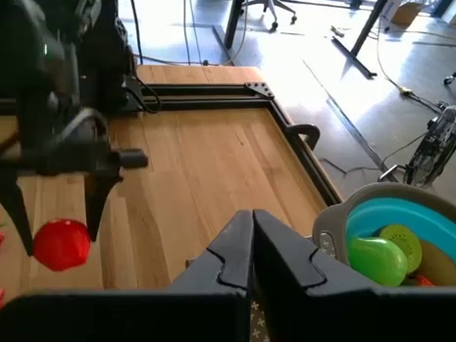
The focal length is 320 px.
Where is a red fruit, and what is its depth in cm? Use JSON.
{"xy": [61, 242], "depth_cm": 30.8}
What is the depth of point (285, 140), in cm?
71.4
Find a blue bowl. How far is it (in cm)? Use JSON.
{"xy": [381, 211], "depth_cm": 35.3}
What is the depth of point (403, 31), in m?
4.242
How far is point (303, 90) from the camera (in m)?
2.624
